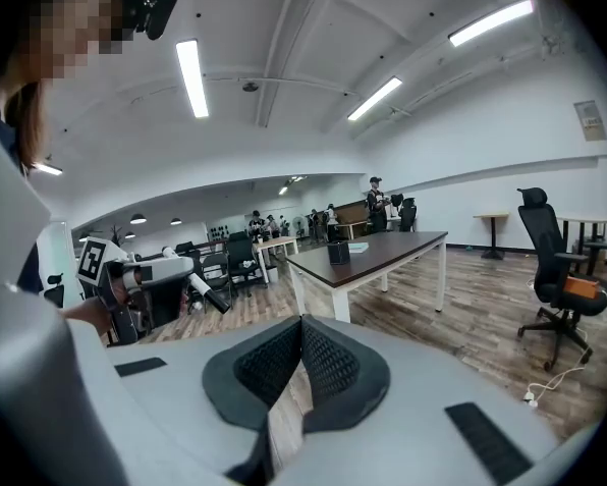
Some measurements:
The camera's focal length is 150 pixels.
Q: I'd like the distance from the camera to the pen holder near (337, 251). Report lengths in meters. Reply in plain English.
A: Somewhere near 0.8 m.
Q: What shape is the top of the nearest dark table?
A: The tabletop is rectangular.
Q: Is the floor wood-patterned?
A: Yes, it is.
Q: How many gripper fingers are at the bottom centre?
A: Two.
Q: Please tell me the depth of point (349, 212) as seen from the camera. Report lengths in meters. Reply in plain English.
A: It's about 5.2 m away.
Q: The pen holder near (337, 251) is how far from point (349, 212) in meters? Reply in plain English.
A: Just about 4.7 m.
